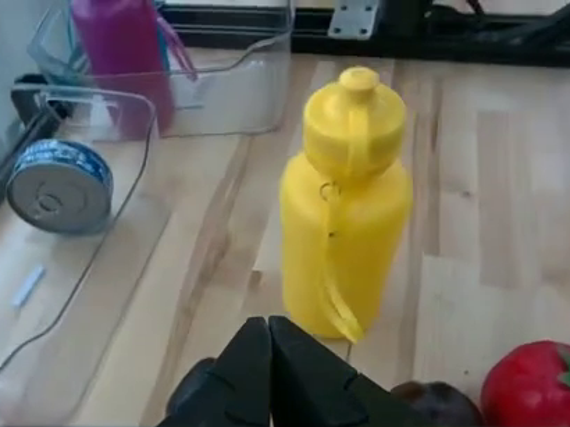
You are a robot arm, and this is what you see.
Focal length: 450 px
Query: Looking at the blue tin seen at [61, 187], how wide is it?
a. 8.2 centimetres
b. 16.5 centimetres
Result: a
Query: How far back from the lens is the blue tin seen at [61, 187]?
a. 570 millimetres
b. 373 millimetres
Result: b
